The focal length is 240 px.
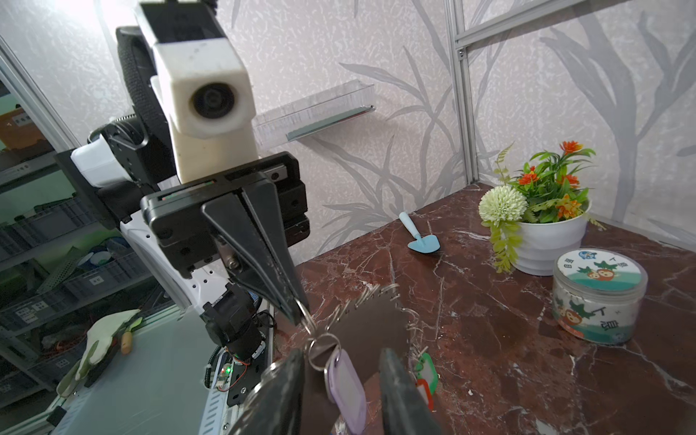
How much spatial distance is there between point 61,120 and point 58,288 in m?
1.882

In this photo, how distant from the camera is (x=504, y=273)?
46.9 centimetres

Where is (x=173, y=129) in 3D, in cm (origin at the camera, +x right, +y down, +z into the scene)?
(-8.4, -4.3, 12.4)

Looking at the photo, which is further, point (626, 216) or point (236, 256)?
point (626, 216)

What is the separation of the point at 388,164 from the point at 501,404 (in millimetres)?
621

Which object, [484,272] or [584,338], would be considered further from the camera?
[484,272]

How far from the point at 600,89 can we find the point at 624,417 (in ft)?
1.632

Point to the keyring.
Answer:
[348, 392]

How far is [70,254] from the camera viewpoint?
189.5 centimetres

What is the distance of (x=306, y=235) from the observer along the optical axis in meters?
0.211

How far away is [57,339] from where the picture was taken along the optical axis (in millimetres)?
1933

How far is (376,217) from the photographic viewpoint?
33.32 inches

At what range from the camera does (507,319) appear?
39.3 centimetres

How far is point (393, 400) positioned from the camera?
0.224ft

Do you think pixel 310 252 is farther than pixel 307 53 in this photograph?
Yes

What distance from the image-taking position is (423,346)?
0.406m

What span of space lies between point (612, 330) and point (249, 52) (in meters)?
0.831

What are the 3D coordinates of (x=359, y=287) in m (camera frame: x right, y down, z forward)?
(0.049, 0.149, 0.574)
